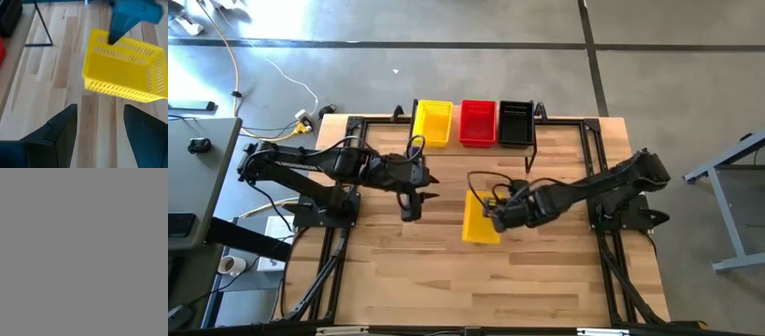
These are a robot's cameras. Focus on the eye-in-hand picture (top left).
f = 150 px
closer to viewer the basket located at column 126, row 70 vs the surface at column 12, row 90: basket located at column 126, row 70
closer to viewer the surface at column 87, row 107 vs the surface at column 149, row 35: surface at column 87, row 107
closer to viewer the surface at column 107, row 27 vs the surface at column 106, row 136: surface at column 106, row 136
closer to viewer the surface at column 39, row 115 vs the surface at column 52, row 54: surface at column 39, row 115
